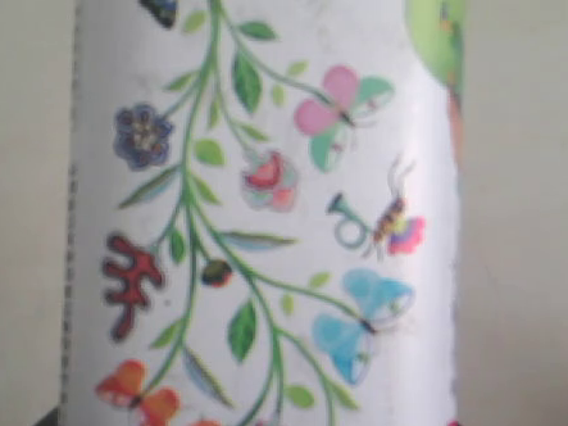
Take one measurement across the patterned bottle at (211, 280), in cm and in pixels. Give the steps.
Real size ≈ 5.6 cm
Endpoints: (68, 278), (454, 286)
Size in the image = √((454 − 68)² + (286 − 278)²) = 386 px
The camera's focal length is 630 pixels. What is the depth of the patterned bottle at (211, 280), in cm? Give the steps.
Depth = focal length × real size / size in the image = 630 × 5.6 / 386 = 9.1 cm
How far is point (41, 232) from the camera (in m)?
0.239
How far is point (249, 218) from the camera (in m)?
0.087
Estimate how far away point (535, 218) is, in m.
0.242
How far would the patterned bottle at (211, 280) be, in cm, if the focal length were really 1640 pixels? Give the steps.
Depth = focal length × real size / size in the image = 1640 × 5.6 / 386 = 23.8 cm
